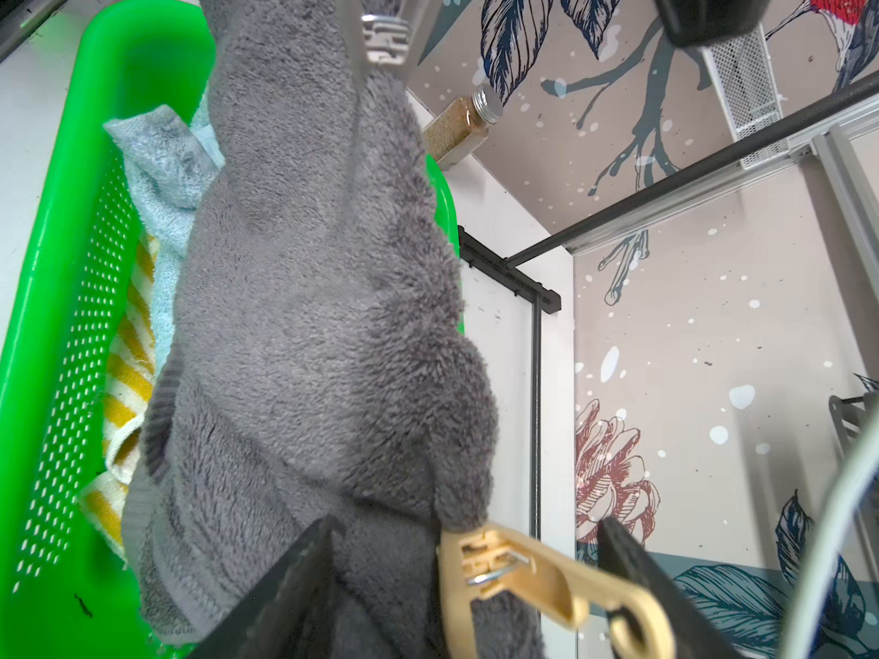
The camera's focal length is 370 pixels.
Q: Does a rightward nudge carry the green perforated plastic basket at pixel (56, 343) away from the centre or toward the centre of the image?
[1] toward the centre [2] away from the centre
A: 1
Q: To move the light blue towel at pixel (165, 155) off the picture by the shortest route, should it be slid left or right?
[1] right [2] left
A: 2
Q: Someone directly behind the camera, looking where it looks, wants to face the yellow-and-white striped towel at pixel (124, 364). Should they turn left or right?
[1] left [2] right
A: 1
